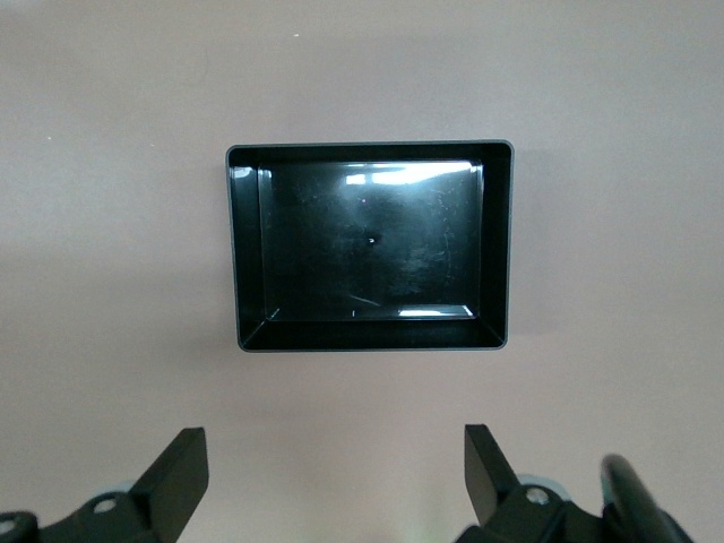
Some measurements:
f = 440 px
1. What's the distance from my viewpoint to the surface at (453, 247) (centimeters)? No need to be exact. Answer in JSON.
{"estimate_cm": 60}
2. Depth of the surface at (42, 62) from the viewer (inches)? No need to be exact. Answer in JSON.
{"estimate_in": 23}
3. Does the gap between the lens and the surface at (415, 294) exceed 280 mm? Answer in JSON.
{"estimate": true}
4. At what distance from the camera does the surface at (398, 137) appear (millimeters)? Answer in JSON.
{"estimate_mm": 585}
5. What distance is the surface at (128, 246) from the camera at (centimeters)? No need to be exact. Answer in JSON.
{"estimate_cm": 62}
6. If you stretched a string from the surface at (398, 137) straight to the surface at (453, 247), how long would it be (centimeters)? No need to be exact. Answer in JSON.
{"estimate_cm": 17}
